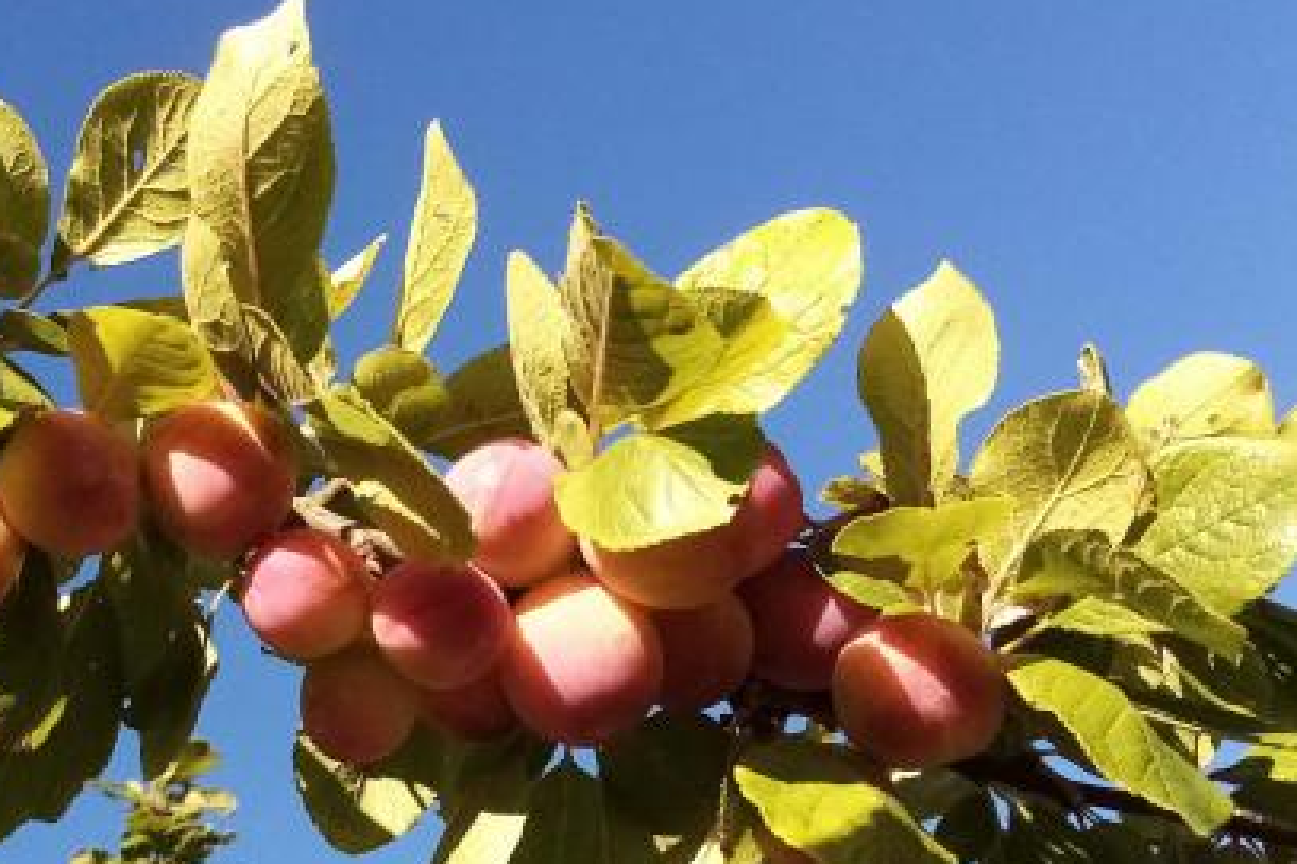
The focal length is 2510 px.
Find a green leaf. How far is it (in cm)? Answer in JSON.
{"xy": [259, 196], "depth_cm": 46.0}
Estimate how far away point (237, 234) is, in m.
0.46
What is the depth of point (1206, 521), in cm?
45.0
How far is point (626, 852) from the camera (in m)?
0.48
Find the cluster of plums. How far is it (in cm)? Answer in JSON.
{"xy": [294, 572], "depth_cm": 46.4}
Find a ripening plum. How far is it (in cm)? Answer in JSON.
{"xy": [712, 546], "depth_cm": 44.0}
